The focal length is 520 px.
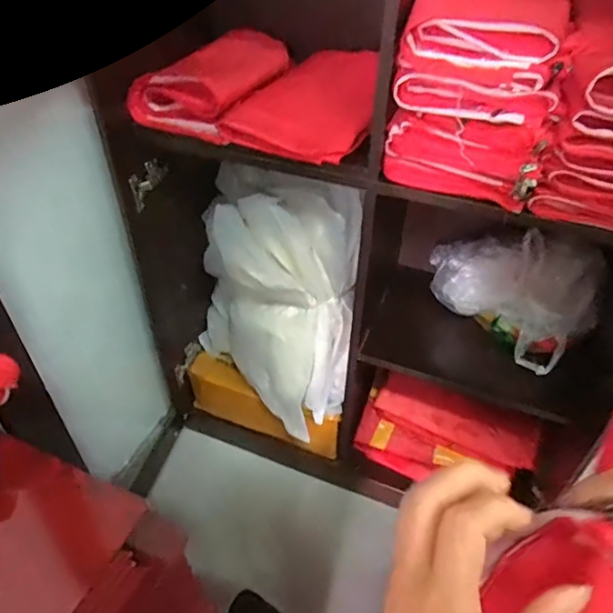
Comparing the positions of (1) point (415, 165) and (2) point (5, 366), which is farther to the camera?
(1) point (415, 165)

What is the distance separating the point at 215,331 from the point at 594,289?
79.2cm

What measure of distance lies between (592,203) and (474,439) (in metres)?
0.609

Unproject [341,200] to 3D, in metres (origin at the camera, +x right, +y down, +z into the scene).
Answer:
(0.056, -0.171, 0.833)

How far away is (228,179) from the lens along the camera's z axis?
1052mm

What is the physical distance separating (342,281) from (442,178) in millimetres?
311

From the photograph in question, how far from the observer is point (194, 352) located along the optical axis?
3.940ft

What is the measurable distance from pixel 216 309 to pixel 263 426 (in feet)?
0.950

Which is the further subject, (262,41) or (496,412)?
(496,412)

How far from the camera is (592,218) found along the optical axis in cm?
63.1

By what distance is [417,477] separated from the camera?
1104 mm

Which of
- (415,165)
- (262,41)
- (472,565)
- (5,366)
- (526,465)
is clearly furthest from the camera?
(526,465)

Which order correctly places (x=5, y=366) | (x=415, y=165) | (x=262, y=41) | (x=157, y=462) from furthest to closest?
(x=157, y=462), (x=262, y=41), (x=415, y=165), (x=5, y=366)

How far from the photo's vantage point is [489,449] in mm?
1067

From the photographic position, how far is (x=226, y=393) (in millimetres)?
1162

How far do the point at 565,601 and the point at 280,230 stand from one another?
72.1 centimetres

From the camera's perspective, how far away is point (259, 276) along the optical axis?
3.045ft

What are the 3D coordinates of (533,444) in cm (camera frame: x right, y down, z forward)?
(45.8, 27.8, 104.2)

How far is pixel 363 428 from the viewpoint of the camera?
1.144m

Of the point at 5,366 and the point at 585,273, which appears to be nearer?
the point at 5,366

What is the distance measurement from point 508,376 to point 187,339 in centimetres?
70.1

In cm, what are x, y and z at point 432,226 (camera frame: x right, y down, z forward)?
(25.9, -16.5, 106.1)

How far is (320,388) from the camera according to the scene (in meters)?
1.050
